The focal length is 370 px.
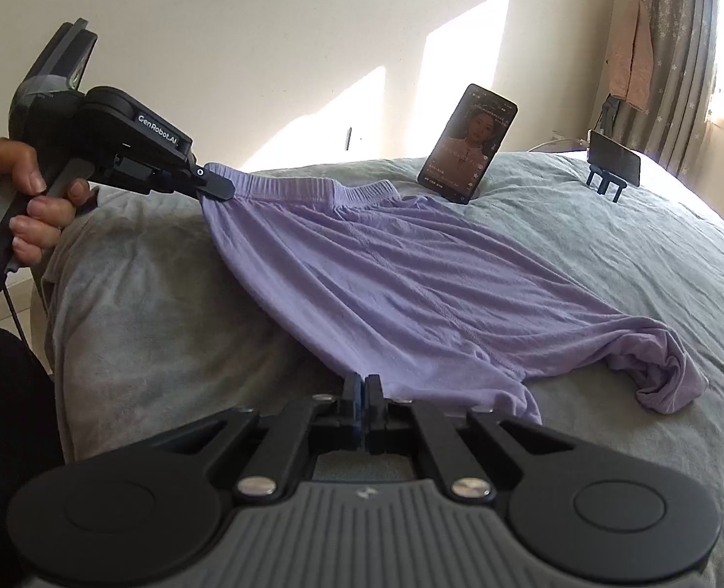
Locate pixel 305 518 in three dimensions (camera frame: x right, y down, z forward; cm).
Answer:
(-0.9, 3.5, 4.9)

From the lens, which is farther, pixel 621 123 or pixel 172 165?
pixel 621 123

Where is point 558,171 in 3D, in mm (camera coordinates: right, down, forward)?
(400, -250, 639)

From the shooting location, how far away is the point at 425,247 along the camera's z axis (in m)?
0.333

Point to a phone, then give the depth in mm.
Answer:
(468,144), 444 mm

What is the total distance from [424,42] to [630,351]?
1233 mm

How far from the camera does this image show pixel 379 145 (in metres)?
1.243

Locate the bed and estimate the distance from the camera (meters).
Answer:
(631, 272), 0.376 meters

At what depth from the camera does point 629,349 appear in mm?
237

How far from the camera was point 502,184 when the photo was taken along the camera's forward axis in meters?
0.521

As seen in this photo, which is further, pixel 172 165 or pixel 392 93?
pixel 392 93

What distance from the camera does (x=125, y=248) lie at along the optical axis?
255 millimetres

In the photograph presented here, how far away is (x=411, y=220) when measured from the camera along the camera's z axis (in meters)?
0.363

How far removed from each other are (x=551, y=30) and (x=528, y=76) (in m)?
0.329

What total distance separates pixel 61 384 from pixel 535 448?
276 millimetres

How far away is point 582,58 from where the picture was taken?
1582mm

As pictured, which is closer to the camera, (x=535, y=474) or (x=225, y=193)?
(x=535, y=474)

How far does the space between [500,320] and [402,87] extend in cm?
113.0

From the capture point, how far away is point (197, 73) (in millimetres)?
754
